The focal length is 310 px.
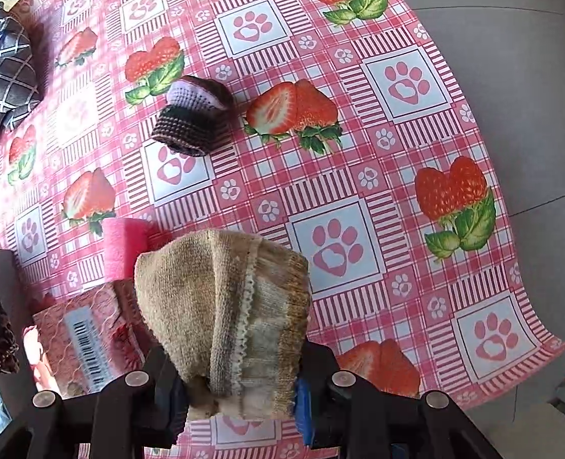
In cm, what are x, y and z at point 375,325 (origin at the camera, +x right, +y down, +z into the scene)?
(8.3, 8.3, 25.9)

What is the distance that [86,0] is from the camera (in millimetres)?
341

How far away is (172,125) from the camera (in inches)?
9.72

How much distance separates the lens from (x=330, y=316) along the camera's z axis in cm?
26.5

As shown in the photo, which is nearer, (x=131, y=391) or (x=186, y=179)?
(x=131, y=391)

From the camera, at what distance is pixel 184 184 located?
290 millimetres

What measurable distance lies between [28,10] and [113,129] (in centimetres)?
45.1

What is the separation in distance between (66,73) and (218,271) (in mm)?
451

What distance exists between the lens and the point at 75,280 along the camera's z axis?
30.3 centimetres

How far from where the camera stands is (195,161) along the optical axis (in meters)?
0.29

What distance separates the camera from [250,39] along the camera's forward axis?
0.962 ft

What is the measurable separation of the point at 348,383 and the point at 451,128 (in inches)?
10.56

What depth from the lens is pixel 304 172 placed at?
0.906 ft

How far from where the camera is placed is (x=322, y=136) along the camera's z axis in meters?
0.28

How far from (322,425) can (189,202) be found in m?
0.26

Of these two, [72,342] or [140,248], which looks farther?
[140,248]

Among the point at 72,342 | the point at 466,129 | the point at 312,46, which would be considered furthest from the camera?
the point at 312,46

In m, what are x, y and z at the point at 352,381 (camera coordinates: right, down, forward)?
(0.020, 0.041, 0.077)

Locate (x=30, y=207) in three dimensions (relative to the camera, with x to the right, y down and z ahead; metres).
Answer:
(-0.339, -0.033, 0.322)

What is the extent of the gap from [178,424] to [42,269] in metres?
0.37

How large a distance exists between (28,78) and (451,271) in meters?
0.59

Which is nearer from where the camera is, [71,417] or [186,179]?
[71,417]

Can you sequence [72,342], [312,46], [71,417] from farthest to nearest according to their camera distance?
[312,46] → [72,342] → [71,417]
